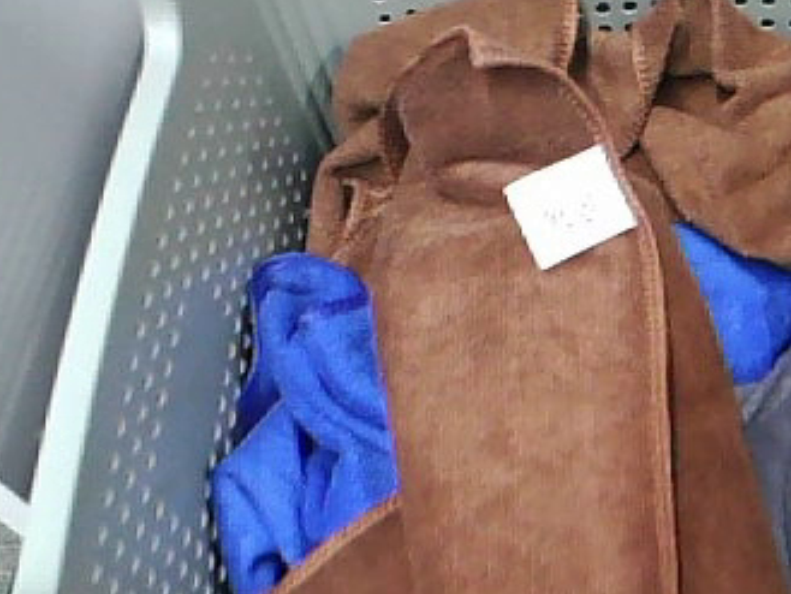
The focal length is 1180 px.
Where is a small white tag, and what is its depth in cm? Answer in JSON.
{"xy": [568, 205], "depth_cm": 34.5}
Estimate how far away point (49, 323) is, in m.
0.557
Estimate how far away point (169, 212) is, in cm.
35.2
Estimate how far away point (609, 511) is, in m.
0.325
